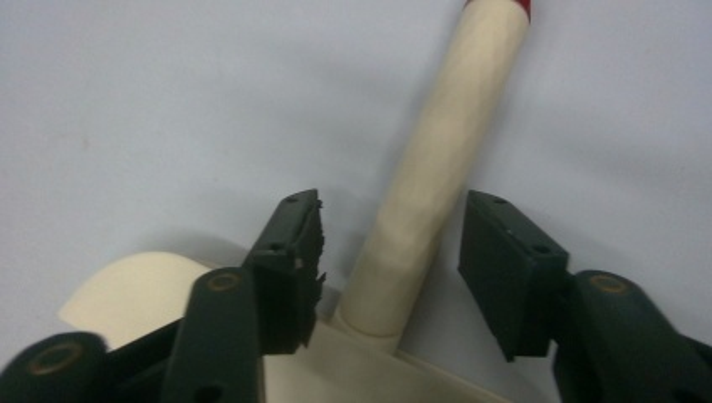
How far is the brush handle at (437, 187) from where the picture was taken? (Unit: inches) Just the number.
3.7

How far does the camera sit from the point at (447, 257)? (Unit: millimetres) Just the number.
120

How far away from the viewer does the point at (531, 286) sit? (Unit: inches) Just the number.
2.7

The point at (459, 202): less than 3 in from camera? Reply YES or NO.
NO

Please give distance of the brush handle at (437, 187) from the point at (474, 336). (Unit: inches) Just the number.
2.0

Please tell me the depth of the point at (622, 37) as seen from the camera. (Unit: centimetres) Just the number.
13.5

